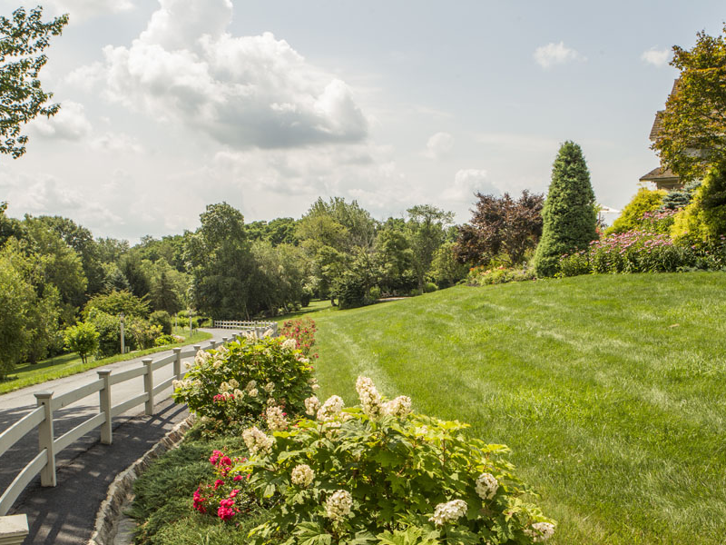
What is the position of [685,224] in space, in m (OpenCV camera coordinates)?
(7.85, -1.16, 10.52)

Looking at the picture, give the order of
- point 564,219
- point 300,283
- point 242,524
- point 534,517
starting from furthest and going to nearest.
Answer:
1. point 300,283
2. point 564,219
3. point 242,524
4. point 534,517

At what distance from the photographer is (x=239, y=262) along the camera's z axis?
152 feet

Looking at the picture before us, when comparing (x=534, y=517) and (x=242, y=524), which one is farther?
(x=242, y=524)

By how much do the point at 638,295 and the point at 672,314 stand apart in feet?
4.78

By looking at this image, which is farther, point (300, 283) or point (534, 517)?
point (300, 283)

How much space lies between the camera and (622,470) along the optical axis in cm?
380

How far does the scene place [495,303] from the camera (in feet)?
36.2

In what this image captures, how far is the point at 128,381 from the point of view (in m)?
10.9

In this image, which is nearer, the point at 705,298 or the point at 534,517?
the point at 534,517

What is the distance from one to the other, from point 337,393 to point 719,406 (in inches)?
201

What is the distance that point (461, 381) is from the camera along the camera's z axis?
659 cm

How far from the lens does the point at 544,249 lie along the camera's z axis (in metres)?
14.3

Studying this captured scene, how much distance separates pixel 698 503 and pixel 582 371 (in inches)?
108

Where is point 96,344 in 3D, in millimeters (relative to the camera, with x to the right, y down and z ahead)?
(-16552, 4477, 26777)

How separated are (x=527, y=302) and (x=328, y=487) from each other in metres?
9.04

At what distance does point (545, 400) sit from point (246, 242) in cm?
4599

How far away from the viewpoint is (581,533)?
10.3ft

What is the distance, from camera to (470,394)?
598 cm

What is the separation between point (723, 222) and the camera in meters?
9.65

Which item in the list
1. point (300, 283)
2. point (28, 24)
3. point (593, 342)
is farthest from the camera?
point (300, 283)

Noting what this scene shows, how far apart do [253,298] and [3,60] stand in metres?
39.4

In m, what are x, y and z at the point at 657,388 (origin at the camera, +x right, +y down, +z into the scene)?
(3.41, 1.34, 5.01)
